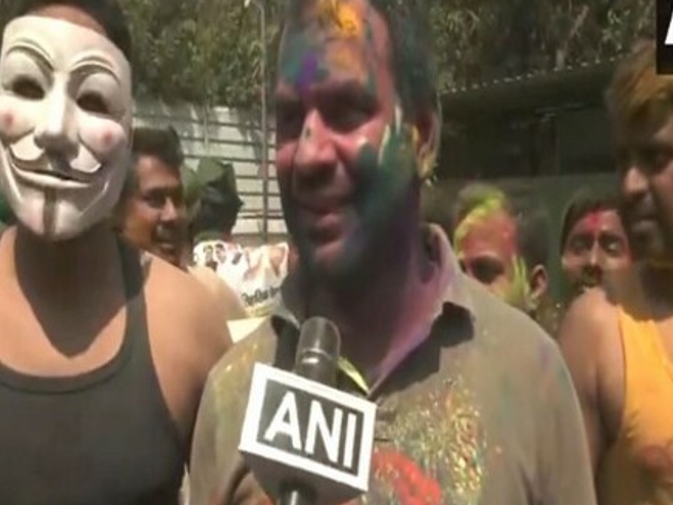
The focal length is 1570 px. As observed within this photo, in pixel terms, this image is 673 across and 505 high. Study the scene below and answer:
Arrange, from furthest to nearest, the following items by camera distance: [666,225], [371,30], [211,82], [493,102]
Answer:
[211,82], [493,102], [666,225], [371,30]

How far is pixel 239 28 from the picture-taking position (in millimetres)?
15453

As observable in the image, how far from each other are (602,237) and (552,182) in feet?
13.4

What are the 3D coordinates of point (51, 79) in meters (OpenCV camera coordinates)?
(-0.37, -0.23, 2.04)

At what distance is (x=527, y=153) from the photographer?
896 cm

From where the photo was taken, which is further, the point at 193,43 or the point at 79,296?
the point at 193,43

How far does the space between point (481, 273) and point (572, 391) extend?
57.2 inches

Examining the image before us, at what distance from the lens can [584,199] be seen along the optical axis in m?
3.45

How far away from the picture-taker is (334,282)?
62.9 inches

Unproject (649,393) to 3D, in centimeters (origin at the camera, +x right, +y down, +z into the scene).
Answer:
(37, 17, 187)

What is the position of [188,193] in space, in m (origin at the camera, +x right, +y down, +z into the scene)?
(-0.37, -0.15, 3.96)

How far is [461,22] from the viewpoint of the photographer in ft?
31.9

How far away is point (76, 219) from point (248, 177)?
7.16m

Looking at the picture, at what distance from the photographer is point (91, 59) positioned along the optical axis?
2.05 metres

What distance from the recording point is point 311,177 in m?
1.57

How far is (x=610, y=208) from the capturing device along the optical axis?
3.22 meters

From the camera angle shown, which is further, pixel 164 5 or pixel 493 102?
pixel 164 5

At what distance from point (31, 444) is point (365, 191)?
62cm

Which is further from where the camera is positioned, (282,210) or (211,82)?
(211,82)

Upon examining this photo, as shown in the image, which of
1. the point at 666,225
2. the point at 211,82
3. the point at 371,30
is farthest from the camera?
the point at 211,82

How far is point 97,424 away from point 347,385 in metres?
0.49

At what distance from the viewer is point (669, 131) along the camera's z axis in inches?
77.5

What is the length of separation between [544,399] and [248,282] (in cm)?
281
